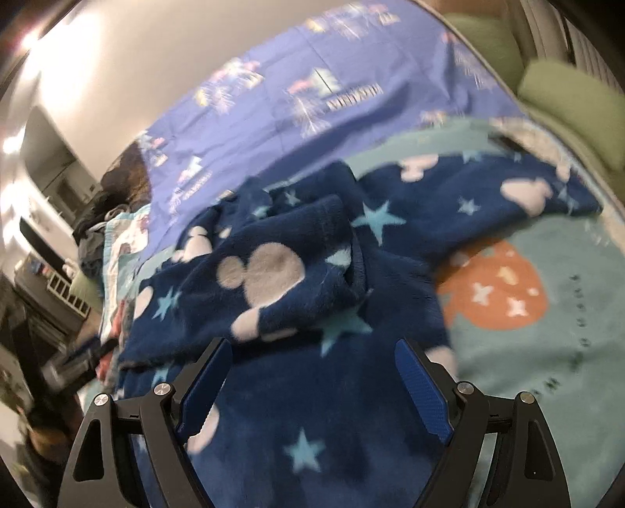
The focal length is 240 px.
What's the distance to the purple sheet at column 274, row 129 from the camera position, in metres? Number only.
0.619
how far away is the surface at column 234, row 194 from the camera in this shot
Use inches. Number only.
16.2
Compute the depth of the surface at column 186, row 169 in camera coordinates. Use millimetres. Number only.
846
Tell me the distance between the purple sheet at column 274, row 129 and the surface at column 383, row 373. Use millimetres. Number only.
712
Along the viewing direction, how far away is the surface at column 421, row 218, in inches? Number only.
7.7
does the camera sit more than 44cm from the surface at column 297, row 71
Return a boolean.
True
